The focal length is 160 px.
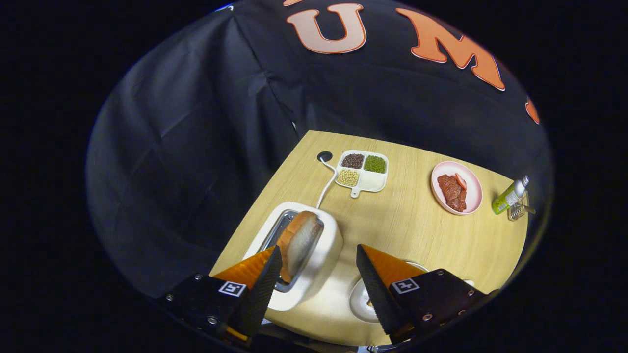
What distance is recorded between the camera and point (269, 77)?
0.609 meters

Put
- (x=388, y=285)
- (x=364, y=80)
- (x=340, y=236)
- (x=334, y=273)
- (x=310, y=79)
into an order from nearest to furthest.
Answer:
1. (x=388, y=285)
2. (x=340, y=236)
3. (x=334, y=273)
4. (x=364, y=80)
5. (x=310, y=79)

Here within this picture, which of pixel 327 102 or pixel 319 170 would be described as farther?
pixel 327 102

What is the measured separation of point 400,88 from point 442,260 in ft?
2.006

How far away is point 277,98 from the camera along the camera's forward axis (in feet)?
2.359

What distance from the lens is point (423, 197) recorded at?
38.5cm

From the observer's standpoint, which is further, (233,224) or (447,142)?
(233,224)

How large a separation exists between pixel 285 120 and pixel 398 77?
64.5 centimetres

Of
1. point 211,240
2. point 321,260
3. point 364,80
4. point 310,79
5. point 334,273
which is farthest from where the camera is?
point 211,240

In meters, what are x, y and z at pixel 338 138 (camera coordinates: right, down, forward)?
(0.078, -0.201, 0.620)

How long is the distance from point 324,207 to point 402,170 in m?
0.275

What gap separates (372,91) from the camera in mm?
490

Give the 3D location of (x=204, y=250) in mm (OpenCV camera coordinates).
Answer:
(-602, 411, 613)

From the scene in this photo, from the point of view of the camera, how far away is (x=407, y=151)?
0.505 metres

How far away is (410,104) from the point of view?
1.452 ft

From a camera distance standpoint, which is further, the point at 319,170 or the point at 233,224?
the point at 233,224

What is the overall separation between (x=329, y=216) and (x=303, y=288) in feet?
0.430

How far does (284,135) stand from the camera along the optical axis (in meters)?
0.879

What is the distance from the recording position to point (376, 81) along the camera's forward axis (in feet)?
1.437

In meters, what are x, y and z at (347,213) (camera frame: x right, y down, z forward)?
(0.076, 0.092, 0.409)

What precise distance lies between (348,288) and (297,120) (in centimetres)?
90.9

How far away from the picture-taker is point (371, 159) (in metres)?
0.493

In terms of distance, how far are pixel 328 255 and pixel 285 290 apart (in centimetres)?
9.0
